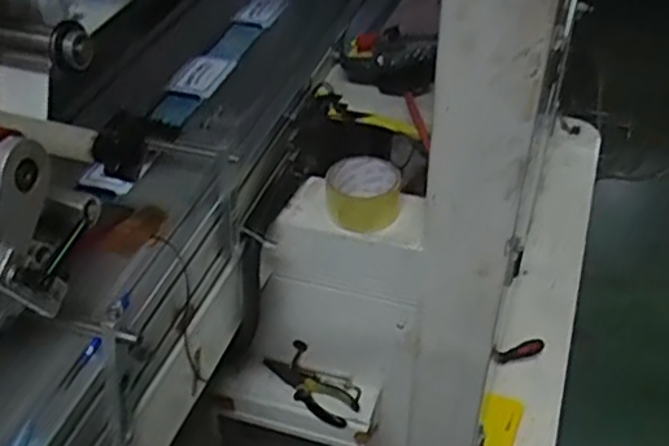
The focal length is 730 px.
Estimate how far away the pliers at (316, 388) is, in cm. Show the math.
Edge pixels: (268, 358), (355, 411)
True size across the view ≈ 14.4 cm
Apparent size = √((355 - 268)² + (411 - 358)²) = 102 px
Depth = focal length · true size / apparent size = 730 · 14.4 / 102 = 103.1 cm
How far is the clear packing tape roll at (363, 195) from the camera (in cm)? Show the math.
Edge pixels: (363, 156), (364, 233)
True size across the view ≈ 9.3 cm
Apparent size = √((364 - 363)² + (233 - 156)²) = 77 px
Depth = focal length · true size / apparent size = 730 · 9.3 / 77 = 88.2 cm
